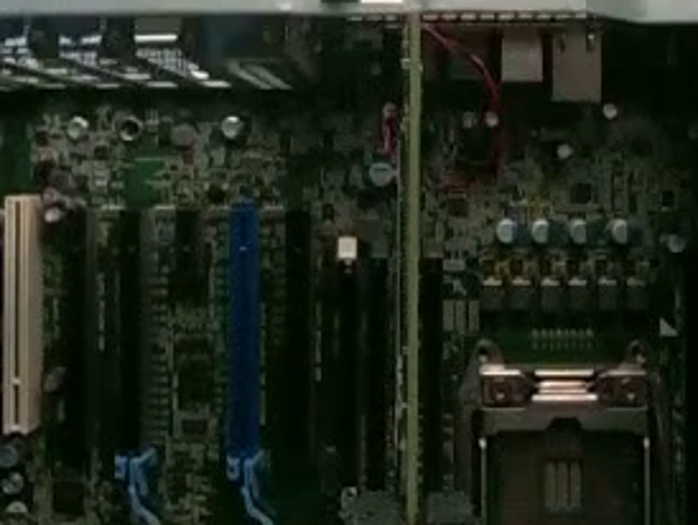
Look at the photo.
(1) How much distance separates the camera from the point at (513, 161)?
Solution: 36.6 cm
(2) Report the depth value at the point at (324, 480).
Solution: 37.9 cm
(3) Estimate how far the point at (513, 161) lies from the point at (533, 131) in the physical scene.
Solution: 1.3 cm
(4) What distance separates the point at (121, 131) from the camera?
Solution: 37.2 cm
